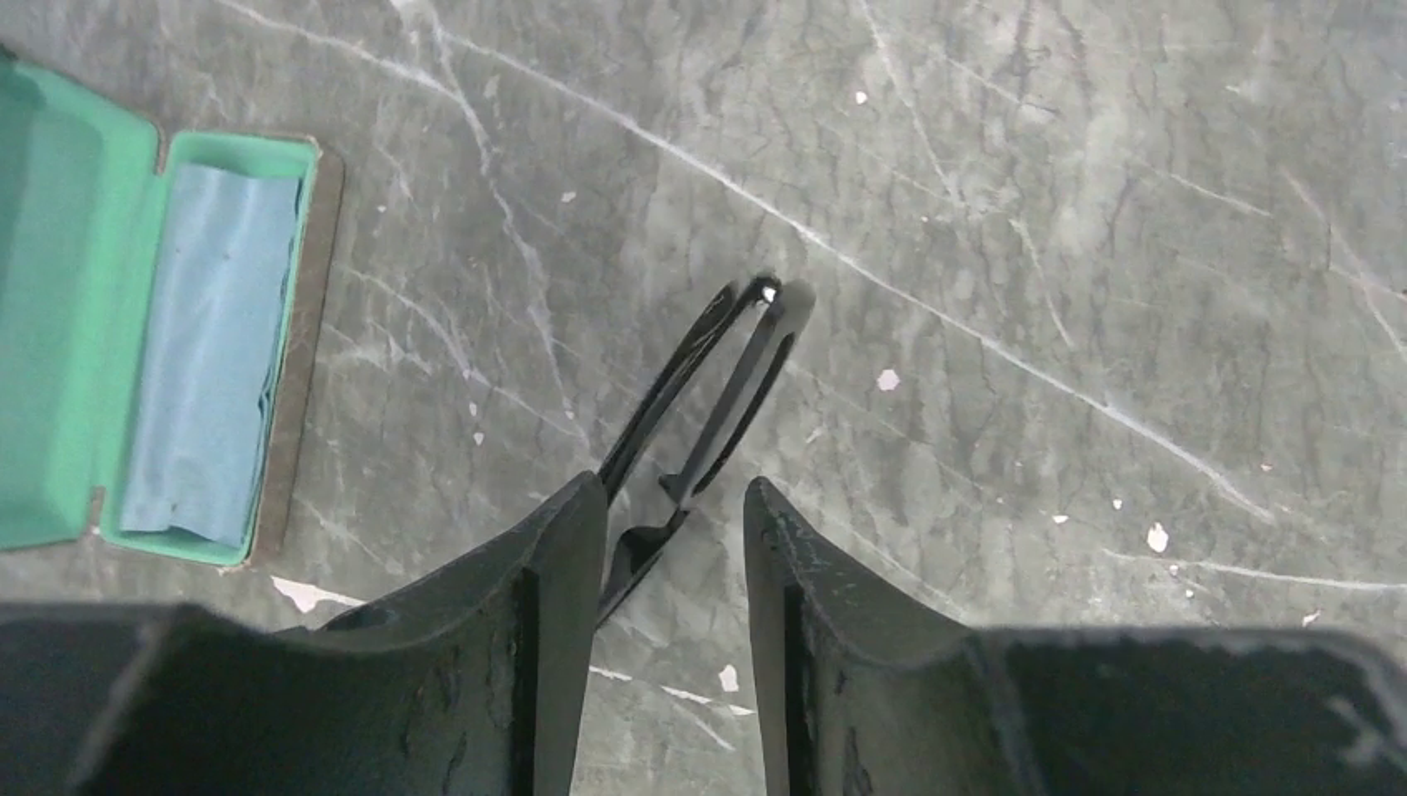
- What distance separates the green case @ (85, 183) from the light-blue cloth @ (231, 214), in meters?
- around 0.044 meters
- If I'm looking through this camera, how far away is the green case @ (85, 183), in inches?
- around 10.0 inches
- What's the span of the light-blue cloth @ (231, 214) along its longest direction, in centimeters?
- around 13.5 centimeters
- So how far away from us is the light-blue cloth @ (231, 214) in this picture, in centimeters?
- around 27.3 centimeters
